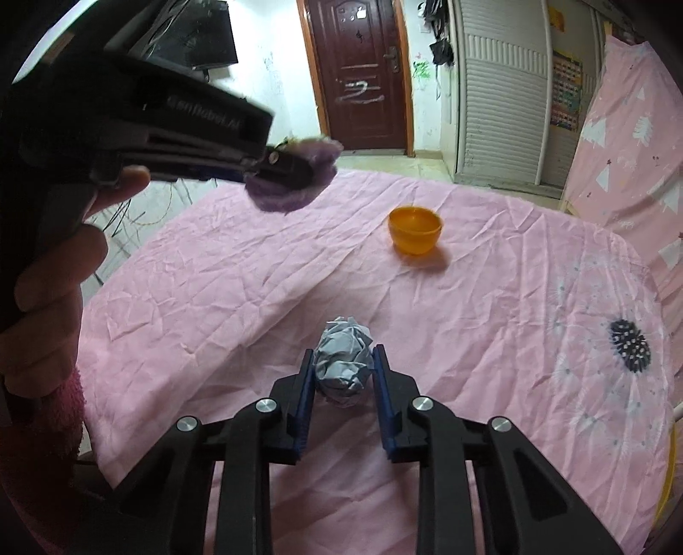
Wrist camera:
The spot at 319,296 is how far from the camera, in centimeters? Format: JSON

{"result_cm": 17.0}

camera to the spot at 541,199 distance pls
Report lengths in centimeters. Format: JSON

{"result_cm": 158.8}

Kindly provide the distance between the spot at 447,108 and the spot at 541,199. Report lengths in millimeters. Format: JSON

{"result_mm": 1056}

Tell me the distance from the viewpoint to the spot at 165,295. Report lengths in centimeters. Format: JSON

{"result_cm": 19.2}

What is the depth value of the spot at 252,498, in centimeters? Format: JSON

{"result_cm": 4.3}

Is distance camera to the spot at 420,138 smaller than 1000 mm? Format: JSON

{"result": false}

